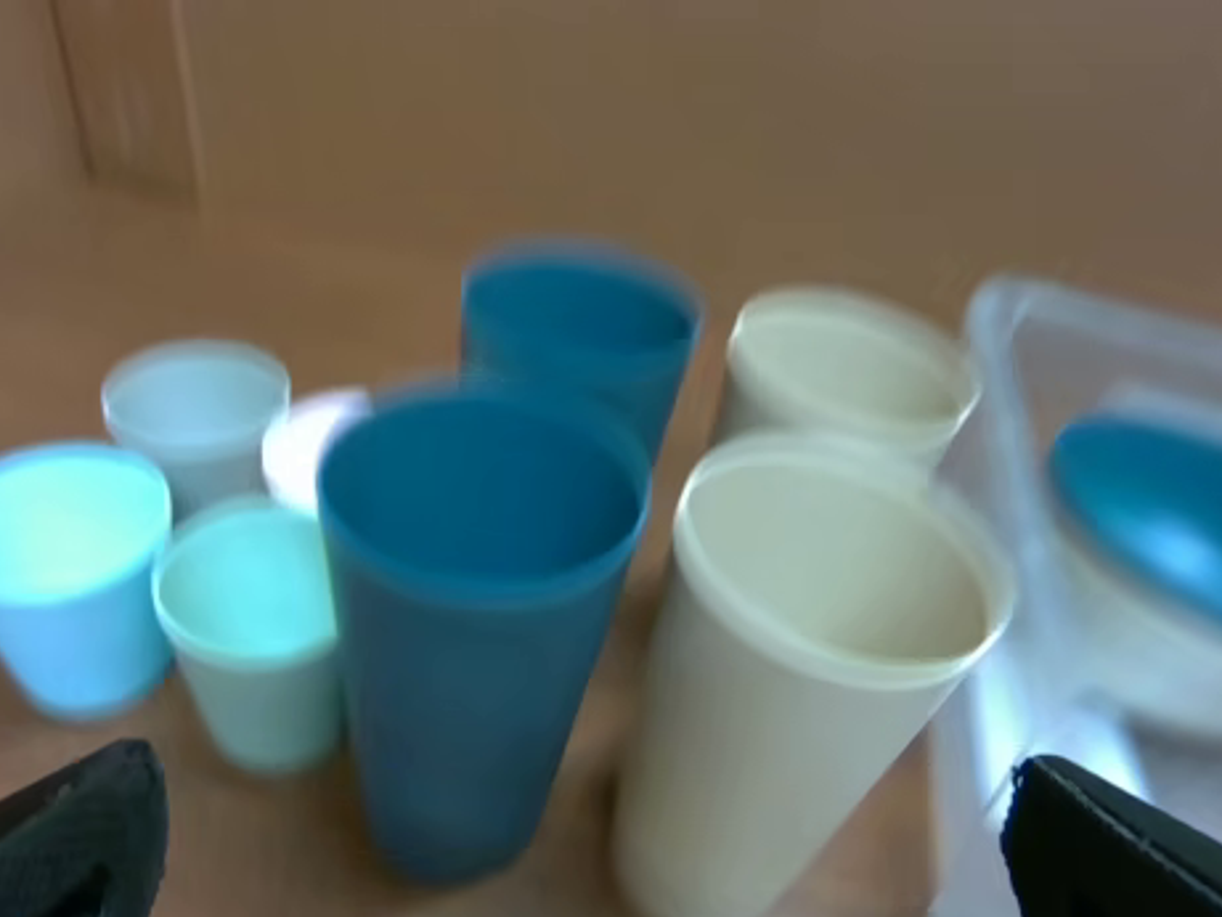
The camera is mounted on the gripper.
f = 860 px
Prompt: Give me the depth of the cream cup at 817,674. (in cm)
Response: Approximately 20.7 cm.

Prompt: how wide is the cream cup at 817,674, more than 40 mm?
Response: yes

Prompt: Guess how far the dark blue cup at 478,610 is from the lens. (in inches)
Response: 8.2 in.

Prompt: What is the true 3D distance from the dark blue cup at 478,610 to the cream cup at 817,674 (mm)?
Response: Around 83 mm, point to point.

